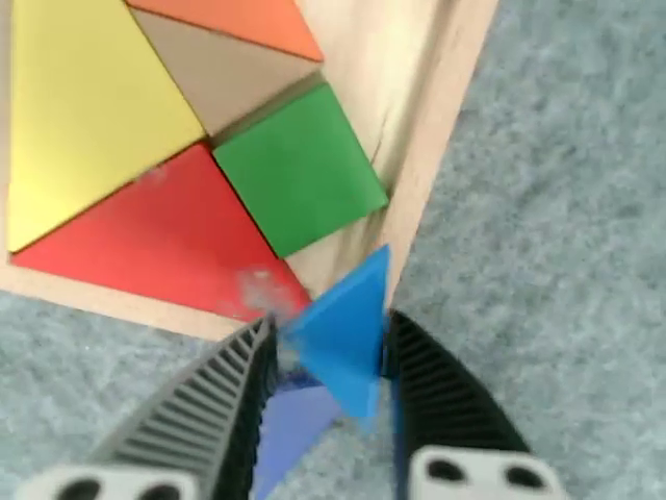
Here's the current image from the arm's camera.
The camera depth at pixel (515, 118) is 12 centimeters.
Of pixel (91, 176) and pixel (16, 453), the one nearer the lens is pixel (91, 176).
Relative to the camera, pixel (624, 191) sits at a depth of 13 centimeters.
Between pixel (194, 411) and pixel (581, 303), the distance is 12 centimeters.
Of pixel (194, 411) and pixel (147, 373), the more distant from the viewpoint is pixel (147, 373).
The photo places pixel (581, 303) at a depth of 14 centimeters.
Between pixel (91, 176) and pixel (147, 373), the distance is 7 centimeters.
